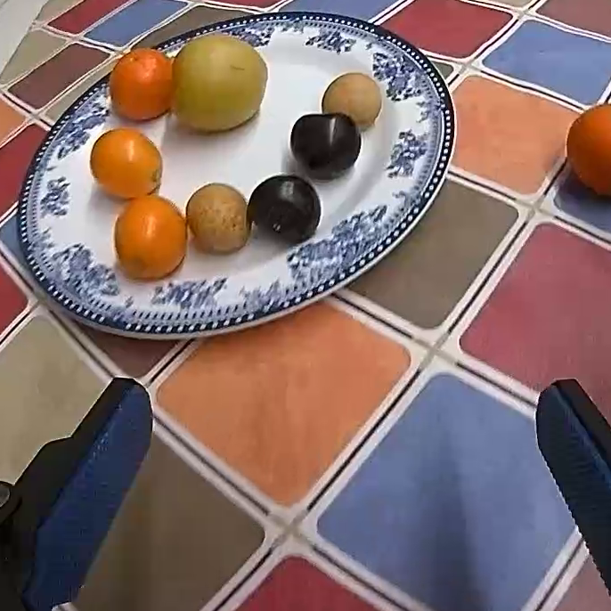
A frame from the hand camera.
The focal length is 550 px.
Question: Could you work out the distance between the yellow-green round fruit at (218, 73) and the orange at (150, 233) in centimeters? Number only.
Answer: 8.6

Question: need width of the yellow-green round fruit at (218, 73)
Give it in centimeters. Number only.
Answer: 4.4

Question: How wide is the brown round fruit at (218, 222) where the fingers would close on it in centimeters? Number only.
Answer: 2.4

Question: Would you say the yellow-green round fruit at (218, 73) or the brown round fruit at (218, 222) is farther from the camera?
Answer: yellow-green round fruit

